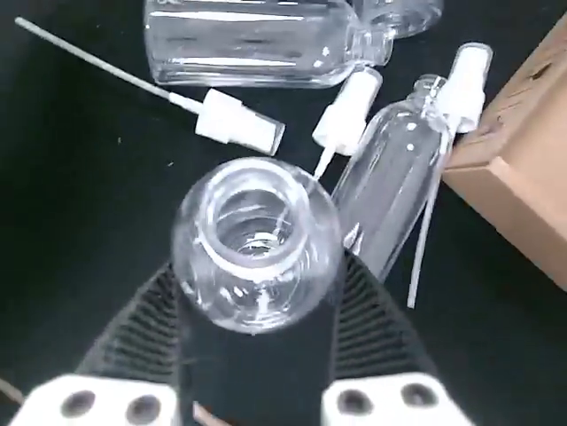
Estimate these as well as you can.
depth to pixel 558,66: 0.19 m
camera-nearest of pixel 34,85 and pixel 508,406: pixel 34,85
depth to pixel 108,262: 0.21 m
